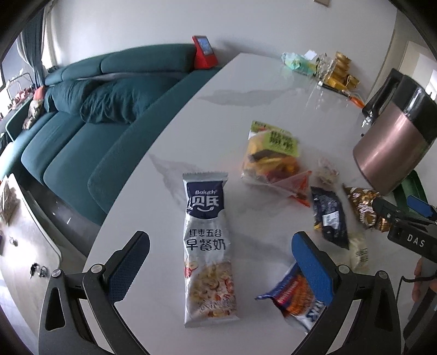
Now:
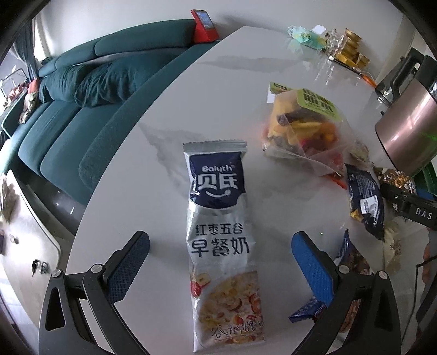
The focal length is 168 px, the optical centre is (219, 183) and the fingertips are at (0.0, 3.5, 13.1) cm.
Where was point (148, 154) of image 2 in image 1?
[155, 179]
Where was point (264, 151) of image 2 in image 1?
[242, 178]
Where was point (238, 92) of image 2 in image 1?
[227, 129]
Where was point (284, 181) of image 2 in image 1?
[256, 201]
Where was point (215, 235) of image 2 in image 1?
[202, 237]
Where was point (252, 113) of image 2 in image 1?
[237, 148]
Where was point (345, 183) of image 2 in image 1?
[309, 202]
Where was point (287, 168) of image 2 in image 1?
[259, 191]
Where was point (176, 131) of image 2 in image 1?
[178, 162]
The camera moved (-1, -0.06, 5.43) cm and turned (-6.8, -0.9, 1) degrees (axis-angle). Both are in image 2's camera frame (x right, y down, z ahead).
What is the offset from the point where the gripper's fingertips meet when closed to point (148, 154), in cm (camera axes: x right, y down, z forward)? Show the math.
In image 1: (155, 179)
Lens distortion: too large to triangulate
Depth by eye ~ 14.1 cm
Right of the camera ~ -6.4 cm
Down from the camera ~ -2.6 cm
From the fingertips = (right, down, depth) - fingertips = (-6.4, -2.6, 14.1) - (0.0, 3.5, 13.1) = (-6.4, -6.1, 1.0) cm
Between the fingers? no
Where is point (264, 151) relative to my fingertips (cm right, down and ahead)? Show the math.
In image 1: (242, 178)
Lens distortion: too large to triangulate
Depth by eye ~ 15.0 cm
Right of the camera ~ 4.2 cm
Down from the camera ~ -3.0 cm
From the fingertips = (right, down, depth) - fingertips = (4.2, -3.0, 15.0) - (0.0, 3.5, 13.1) = (4.2, -6.5, 1.9) cm
Between the fingers? no
